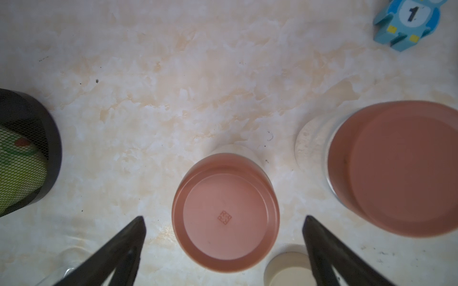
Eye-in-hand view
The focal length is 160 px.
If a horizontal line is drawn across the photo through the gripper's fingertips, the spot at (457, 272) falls below it.
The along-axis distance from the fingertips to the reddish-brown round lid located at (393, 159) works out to 0.9 in.
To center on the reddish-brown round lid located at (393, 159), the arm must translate right.
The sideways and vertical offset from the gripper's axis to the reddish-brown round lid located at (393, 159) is 4.2 in to the right and 1.2 in up.
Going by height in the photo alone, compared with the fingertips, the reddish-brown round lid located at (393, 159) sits higher.
